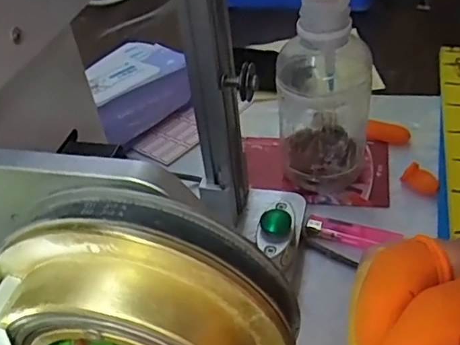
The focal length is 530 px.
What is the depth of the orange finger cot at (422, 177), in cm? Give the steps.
Endpoints: (404, 170), (437, 192)
True span ≈ 3.5 cm
Span in pixels = √((437 - 404)² + (192 - 170)²) = 40 px
Depth = focal length · true span / span in pixels = 530 · 3.5 / 40 = 46.4 cm
